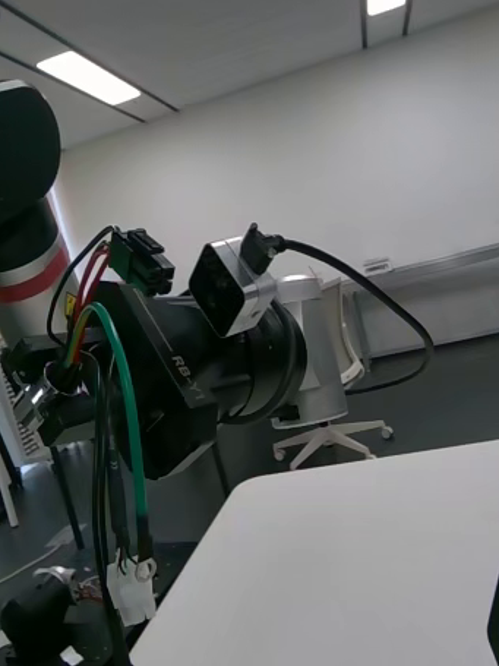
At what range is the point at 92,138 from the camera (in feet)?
17.537

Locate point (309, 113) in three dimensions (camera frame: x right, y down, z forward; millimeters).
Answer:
(519, -1905, 4859)

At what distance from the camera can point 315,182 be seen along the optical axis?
492.1cm

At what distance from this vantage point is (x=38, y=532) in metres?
3.129

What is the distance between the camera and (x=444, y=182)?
15.261ft

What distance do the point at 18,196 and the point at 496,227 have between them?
15.605 ft

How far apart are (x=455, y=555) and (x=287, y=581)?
0.727ft

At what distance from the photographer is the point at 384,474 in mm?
1052

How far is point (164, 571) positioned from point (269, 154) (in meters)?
3.826

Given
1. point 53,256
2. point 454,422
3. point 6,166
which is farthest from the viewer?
point 454,422

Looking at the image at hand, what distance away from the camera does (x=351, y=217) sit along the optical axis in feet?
16.018

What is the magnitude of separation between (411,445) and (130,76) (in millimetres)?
3225

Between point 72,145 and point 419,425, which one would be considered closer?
point 419,425

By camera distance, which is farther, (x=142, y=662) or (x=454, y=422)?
(x=454, y=422)

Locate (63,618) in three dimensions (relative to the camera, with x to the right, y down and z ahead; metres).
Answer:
(-0.559, 0.856, 1.777)

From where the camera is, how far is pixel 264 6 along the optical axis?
3526mm

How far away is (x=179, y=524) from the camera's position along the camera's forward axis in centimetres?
287.6

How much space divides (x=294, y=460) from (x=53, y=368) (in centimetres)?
289.8

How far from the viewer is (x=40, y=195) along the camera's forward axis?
449 mm

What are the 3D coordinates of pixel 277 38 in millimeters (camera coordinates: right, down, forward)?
(204, -2157, 4057)

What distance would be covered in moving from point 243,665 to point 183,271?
481.8cm

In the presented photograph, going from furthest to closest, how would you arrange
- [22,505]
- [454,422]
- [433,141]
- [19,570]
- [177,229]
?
[177,229] → [433,141] → [22,505] → [454,422] → [19,570]

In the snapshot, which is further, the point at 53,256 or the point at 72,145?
the point at 72,145
